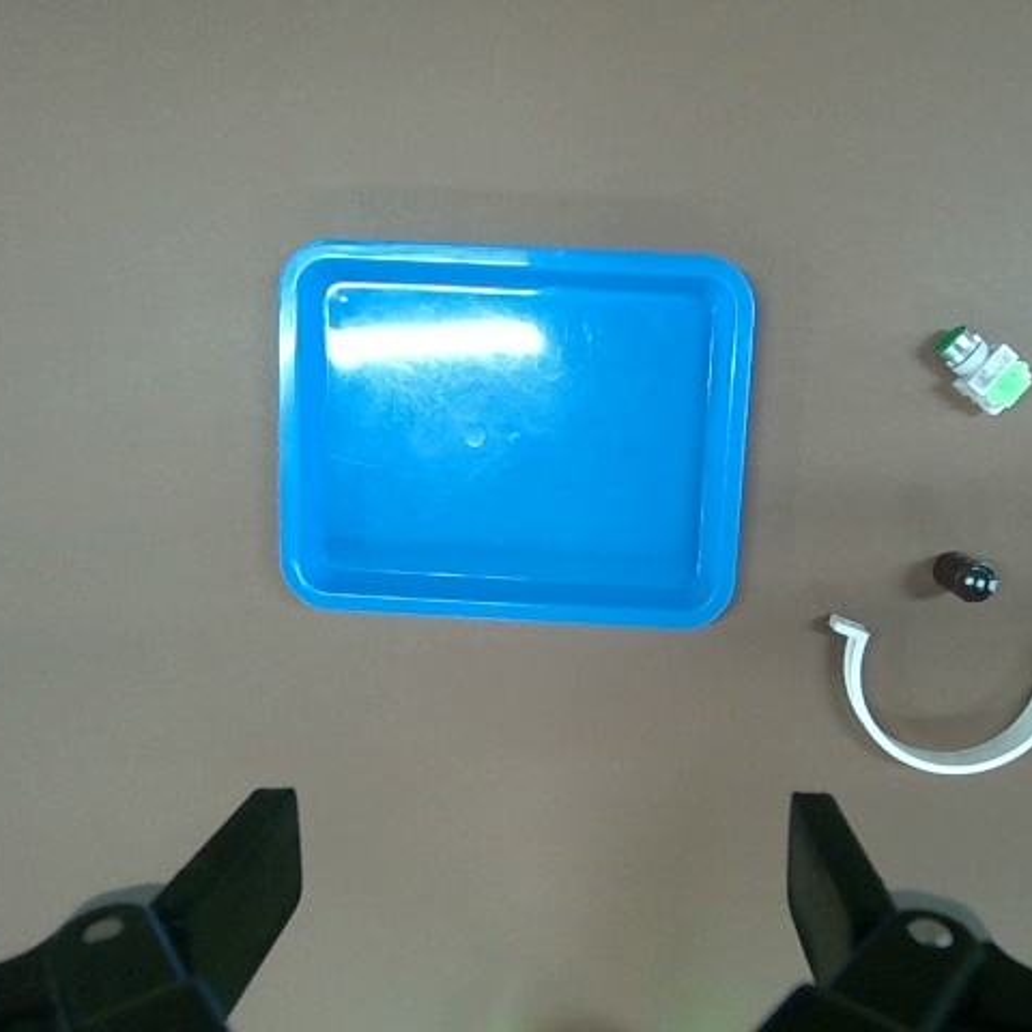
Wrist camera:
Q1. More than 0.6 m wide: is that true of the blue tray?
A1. Nope

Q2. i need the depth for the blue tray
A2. About 0.62 m

